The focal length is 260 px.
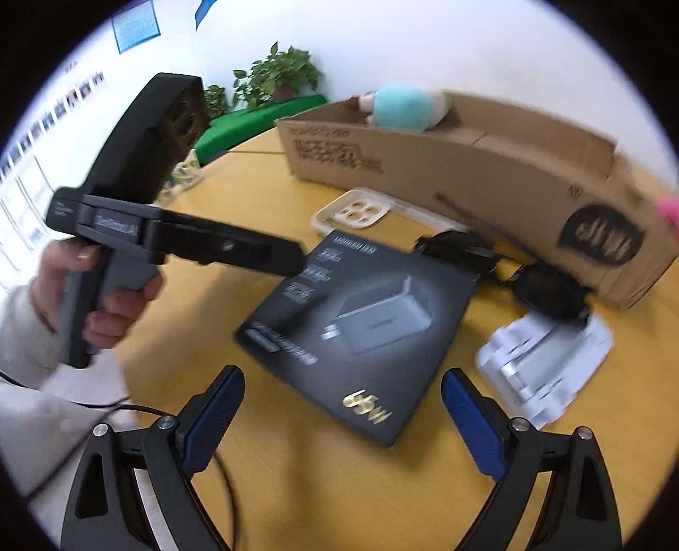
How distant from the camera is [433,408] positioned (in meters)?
0.14

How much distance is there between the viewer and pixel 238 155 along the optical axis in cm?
56.0

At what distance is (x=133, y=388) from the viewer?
188 millimetres

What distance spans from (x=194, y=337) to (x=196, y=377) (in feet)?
0.14

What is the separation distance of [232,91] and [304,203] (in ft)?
6.27

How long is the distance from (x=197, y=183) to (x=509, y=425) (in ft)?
2.16

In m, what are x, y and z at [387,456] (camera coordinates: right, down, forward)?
(0.028, 0.097, 0.130)

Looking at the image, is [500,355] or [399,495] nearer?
[399,495]

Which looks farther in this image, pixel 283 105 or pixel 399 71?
pixel 283 105

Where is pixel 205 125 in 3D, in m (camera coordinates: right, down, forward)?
(-0.102, -0.126, 0.147)

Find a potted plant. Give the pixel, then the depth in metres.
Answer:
(280,72), 0.898 metres

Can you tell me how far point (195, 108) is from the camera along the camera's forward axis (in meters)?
0.13

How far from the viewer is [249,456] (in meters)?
0.14

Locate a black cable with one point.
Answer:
(231,487)

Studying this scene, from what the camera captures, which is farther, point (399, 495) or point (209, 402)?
point (399, 495)

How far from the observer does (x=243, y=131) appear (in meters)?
0.94

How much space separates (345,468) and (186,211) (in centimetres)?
47.5

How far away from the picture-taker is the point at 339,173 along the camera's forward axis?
31.4 cm

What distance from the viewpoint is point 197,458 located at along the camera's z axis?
0.06 metres

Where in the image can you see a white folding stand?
(548, 365)
